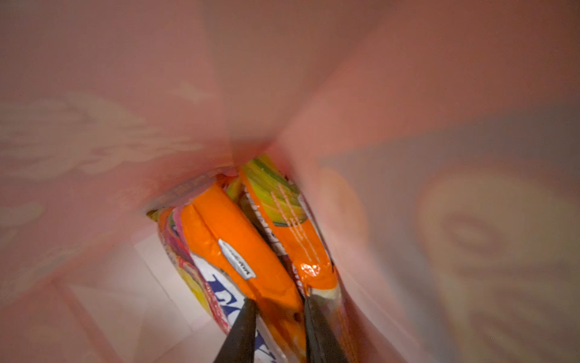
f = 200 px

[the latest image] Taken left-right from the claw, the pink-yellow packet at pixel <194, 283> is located forty-four millimetres to the left.
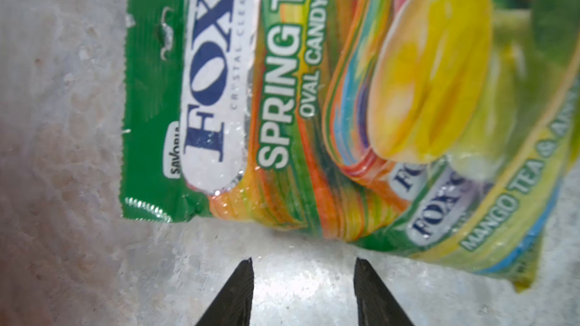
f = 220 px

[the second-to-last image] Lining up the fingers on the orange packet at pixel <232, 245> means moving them twenty-one millimetres to the left and twenty-four millimetres up.
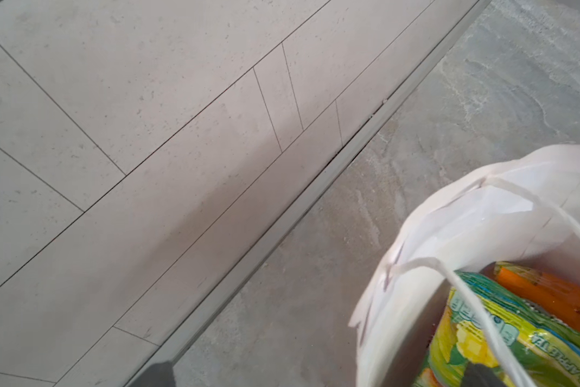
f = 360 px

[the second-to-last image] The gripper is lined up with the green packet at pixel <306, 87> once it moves two millimetres to the right and seventy millimetres up.
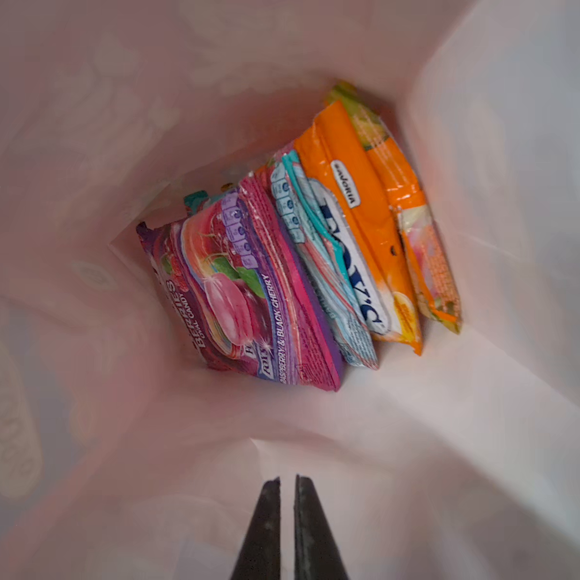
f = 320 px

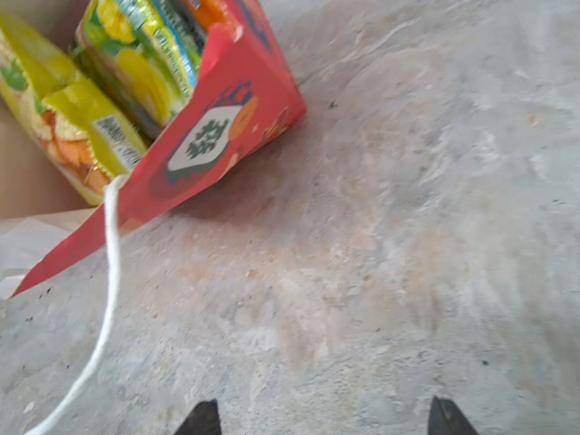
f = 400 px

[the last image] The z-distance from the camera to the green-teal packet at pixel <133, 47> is two hundred fifty-five millimetres.
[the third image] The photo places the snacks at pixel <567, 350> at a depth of two hundred twenty-two millimetres.
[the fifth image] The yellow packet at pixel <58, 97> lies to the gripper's left.
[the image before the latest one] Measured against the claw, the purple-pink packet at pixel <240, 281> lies left.
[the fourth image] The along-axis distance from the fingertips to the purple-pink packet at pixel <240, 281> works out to one hundred twenty-four millimetres.
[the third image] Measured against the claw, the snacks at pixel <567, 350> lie right.
